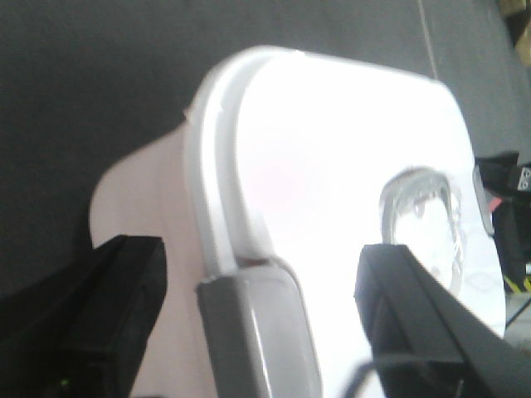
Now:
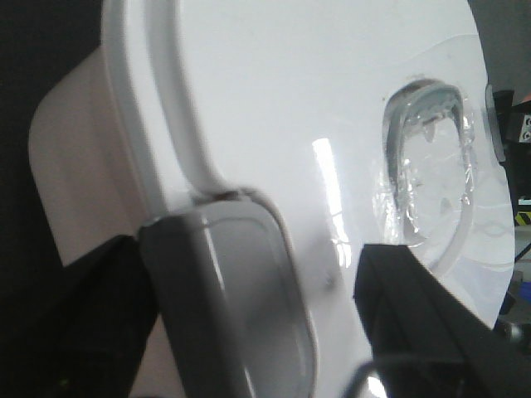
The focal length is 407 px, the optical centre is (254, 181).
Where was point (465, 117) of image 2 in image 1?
[452, 197]
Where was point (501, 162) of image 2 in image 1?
[490, 234]
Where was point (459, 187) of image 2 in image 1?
[448, 257]
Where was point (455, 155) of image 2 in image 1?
[444, 229]
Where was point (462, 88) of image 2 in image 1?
[449, 173]
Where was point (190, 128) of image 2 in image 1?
[238, 214]
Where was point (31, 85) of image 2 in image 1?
[94, 158]
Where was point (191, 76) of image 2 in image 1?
[241, 178]
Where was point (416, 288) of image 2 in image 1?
on the gripper
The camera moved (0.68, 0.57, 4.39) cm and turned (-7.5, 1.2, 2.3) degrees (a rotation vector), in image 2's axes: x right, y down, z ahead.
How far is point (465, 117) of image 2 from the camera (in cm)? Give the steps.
Match in image 1: (452, 197)
Lens distortion: small
Without the rotation = (452, 197) rotated by (7.5, -1.2, -2.3) degrees = (442, 136)
Disparity in x = 442 - 465 = -23 px
Pixels from centre = 442 - 254 = 188 px
Depth = (focal length * move right - pixels from centre * move ahead) / disparity = (407 * 0.68 - 188 * 4.39) / (-23) = (276.76 - 825.32) / (-23) = -548.56 / (-23) = 23.9 cm
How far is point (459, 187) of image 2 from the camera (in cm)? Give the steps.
Match in image 1: (448, 257)
Lens distortion: small
Without the rotation = (448, 257) rotated by (7.5, -1.2, -2.3) degrees = (437, 195)
Disparity in x = 437 - 459 = -22 px
Pixels from centre = 437 - 254 = 183 px
Depth = (focal length * move right - pixels from centre * move ahead) / disparity = (407 * 0.68 - 183 * 4.39) / (-22) = (276.76 - 803.37) / (-22) = -526.61 / (-22) = 23.9 cm
